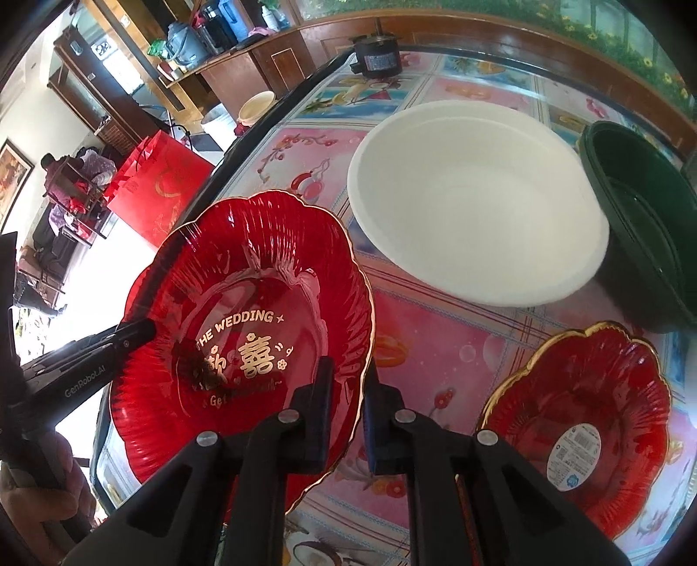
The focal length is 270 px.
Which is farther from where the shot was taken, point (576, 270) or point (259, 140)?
point (259, 140)

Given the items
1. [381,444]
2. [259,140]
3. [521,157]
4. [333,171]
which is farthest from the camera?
[259,140]

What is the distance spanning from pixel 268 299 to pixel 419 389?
4.53 inches

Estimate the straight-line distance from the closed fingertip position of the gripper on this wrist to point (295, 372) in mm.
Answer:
44

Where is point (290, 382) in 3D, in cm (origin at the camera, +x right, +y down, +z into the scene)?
(-3.4, 5.3, 15.6)

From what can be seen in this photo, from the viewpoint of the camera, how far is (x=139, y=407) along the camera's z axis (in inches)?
5.58

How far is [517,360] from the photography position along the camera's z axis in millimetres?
125

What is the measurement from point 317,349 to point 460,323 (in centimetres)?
8.4

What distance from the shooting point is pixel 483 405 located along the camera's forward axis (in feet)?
0.402

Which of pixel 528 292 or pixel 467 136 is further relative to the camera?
pixel 467 136

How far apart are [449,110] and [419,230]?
90 millimetres

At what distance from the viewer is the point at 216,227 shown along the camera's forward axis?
181mm

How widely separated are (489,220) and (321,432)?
16.0 centimetres

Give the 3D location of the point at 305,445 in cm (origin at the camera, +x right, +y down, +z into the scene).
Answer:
(-1.2, 4.5, 7.1)

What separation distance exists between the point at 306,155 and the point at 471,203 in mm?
157

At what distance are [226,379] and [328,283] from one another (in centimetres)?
9.9

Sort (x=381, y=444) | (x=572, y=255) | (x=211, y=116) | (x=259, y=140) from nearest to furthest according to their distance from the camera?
(x=381, y=444)
(x=572, y=255)
(x=259, y=140)
(x=211, y=116)

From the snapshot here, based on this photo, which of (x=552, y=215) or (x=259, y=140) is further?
(x=259, y=140)

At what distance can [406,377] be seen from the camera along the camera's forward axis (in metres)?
0.140

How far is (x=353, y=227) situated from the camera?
0.184 metres

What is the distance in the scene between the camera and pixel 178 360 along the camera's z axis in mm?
181

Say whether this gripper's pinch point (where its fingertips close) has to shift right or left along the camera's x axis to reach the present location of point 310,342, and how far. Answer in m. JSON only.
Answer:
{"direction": "left", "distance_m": 0.023}

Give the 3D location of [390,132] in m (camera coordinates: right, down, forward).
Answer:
(0.028, -0.102, 0.145)

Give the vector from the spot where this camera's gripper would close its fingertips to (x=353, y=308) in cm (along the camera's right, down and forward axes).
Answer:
(0.2, -3.0, 0.3)

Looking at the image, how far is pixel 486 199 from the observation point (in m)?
0.160

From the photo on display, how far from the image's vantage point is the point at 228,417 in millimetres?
157

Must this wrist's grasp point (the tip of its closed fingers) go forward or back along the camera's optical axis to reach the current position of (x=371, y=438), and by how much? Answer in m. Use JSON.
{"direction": "back", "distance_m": 0.056}
